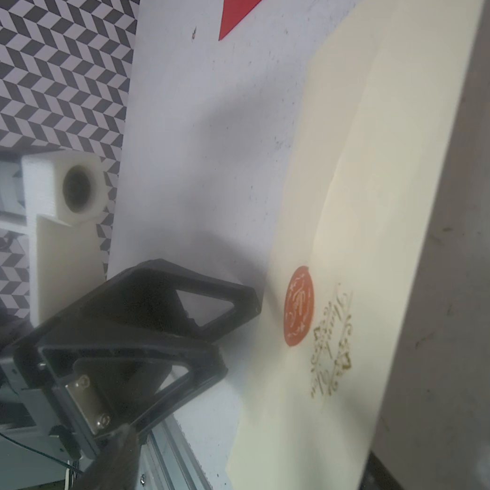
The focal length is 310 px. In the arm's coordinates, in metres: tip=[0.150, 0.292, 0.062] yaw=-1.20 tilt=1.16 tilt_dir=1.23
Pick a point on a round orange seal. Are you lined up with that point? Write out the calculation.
Round orange seal: at (300, 292)
Where the gripper would land if it went straight down: (338, 416)
Gap right in the picture ≈ -0.006 m
Gap up in the picture ≈ 0.044 m
Picture right, in the arm's axes = (cos(yaw), sin(yaw)) = (cos(-1.20), sin(-1.20)) = (0.362, -0.932)
Picture up, in the arm's axes = (-sin(yaw), cos(yaw)) = (0.932, 0.362)
Move = gap right × picture right + gap up × picture up = -0.006 × (0.362, -0.932) + 0.044 × (0.932, 0.362) = (0.039, 0.022) m
Goal = tip + move = (0.150, 0.292) + (0.039, 0.022) = (0.189, 0.314) m
Distance to move = √(0.039² + 0.022²) = 0.045 m
Lined up (within 0.02 m)? 0.045 ≥ 0.02, so no
